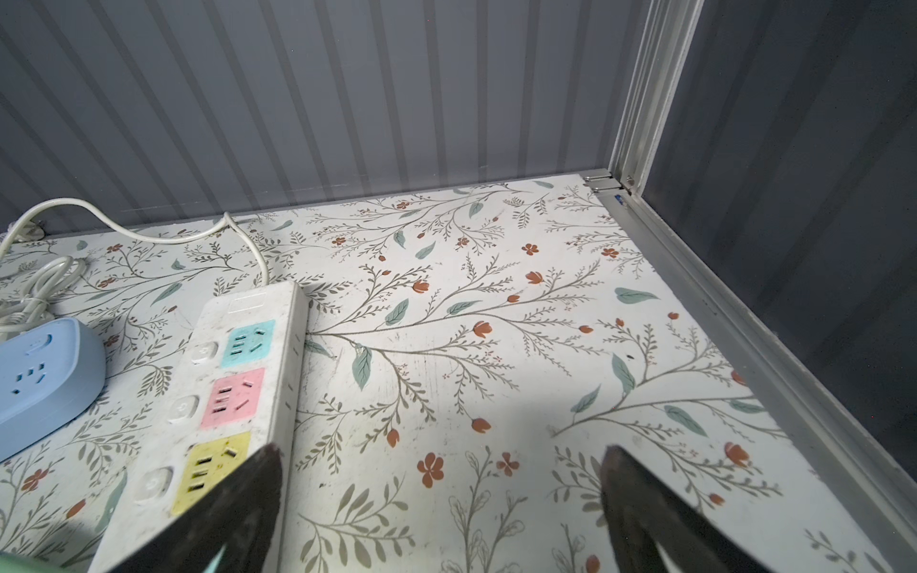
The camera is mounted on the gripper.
Do you agree or disagree: the gripper isn't to the right of the long white plastic power strip in the wrist camera image. -> disagree
If horizontal pixel positions are counted from the image's right edge, is the light-blue cube socket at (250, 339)'s value smaller or larger than the gripper's? -> larger
If horizontal pixel positions are counted from the image's left edge, is the light-blue cube socket's value smaller or larger than the gripper's? -> smaller
On which side should I place a label so it stays clear of the long white plastic power strip, left or right? -> right
